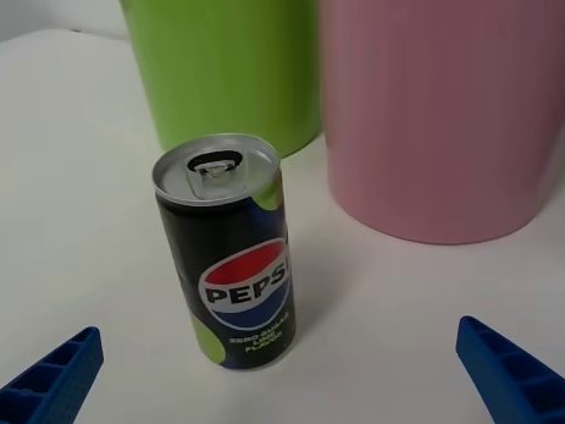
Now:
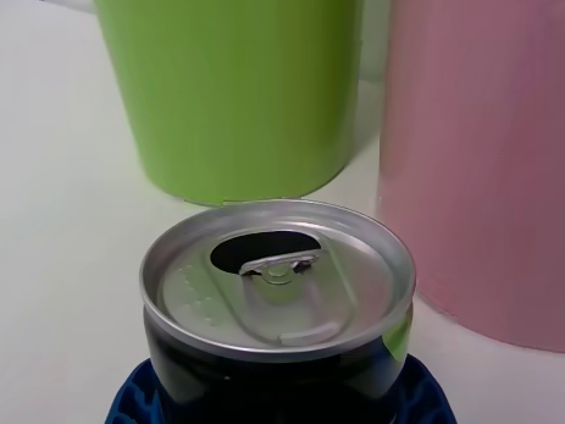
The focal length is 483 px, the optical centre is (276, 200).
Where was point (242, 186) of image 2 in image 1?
hidden
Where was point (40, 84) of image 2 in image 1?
[81, 93]
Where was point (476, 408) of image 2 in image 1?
[377, 273]
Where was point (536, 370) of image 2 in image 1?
[423, 253]
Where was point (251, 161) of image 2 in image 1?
[236, 130]
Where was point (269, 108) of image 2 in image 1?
[246, 89]
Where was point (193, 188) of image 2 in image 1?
hidden
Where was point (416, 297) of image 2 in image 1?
[349, 216]
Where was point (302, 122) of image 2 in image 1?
[271, 100]
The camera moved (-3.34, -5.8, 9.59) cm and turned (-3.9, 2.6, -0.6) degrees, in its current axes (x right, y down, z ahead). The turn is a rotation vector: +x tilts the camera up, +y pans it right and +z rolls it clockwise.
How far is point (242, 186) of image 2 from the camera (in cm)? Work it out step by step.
Same point in image 1: hidden, so can't triangulate
Depth ≈ 27.8 cm
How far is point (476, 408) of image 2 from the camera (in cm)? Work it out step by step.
Same point in image 1: (377, 273)
Lens distortion: small
Without the rotation = (377, 273) rotated by (3.9, -2.6, 0.6) degrees = (353, 240)
Shift in y = 240 - 408 = -168 px
Pixels from centre = 240 - 200 = 40 px
Depth = (focal length · move down - pixels from centre · move ahead) / shift = (483 · (-5.8) - 40 · 9.59) / (-168) = (-2801.4 - 383.6) / (-168) = -3185 / (-168) = 19.0 cm
